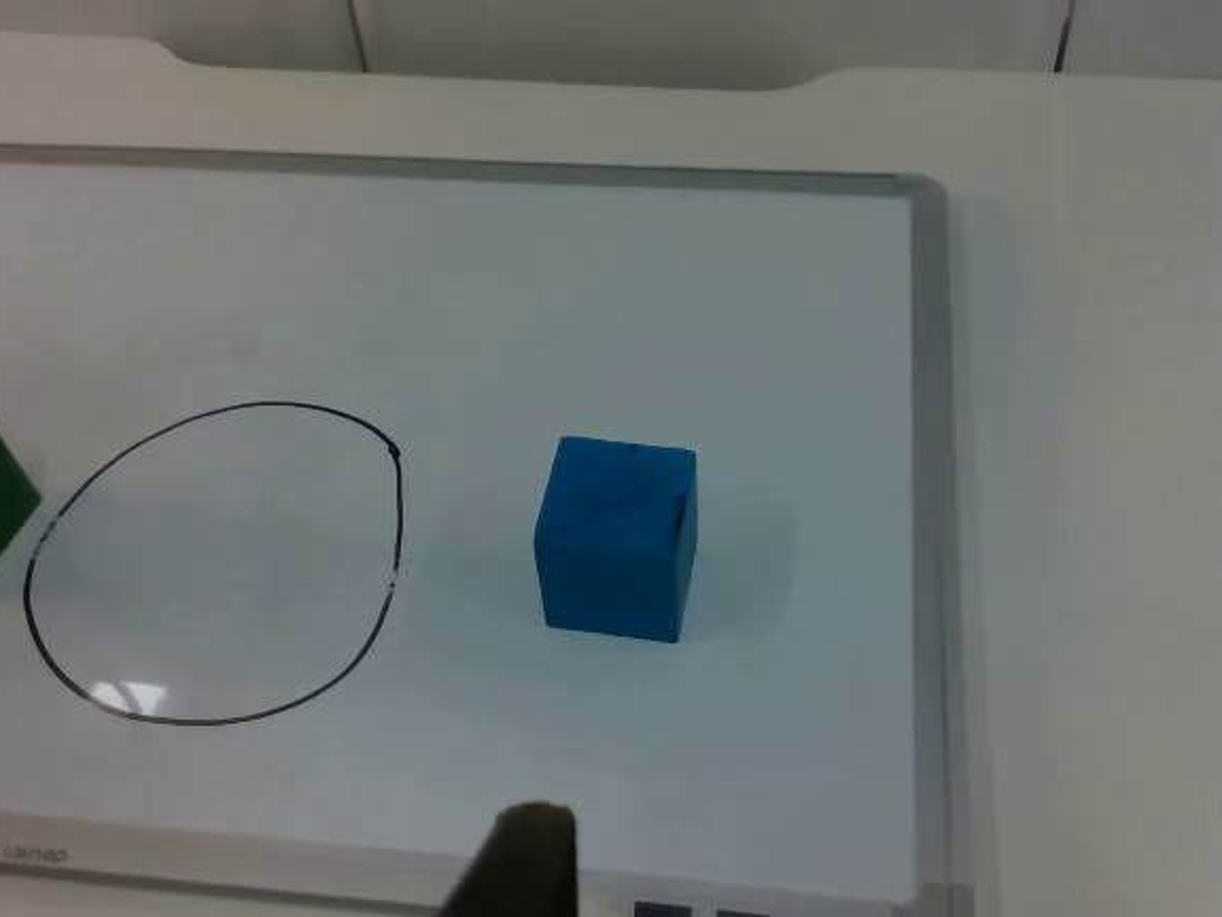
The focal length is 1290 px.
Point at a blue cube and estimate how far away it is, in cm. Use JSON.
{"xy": [618, 510], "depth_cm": 43.5}
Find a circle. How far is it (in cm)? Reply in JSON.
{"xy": [213, 582], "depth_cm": 49.2}
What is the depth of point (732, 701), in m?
0.447
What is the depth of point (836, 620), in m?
0.467
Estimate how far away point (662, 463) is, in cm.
44.7
